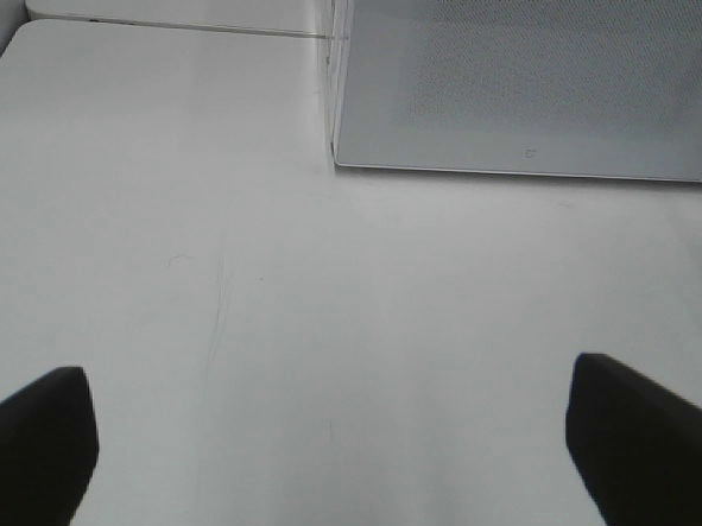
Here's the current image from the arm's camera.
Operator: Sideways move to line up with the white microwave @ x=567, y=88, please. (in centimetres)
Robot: Right by 19.0 centimetres
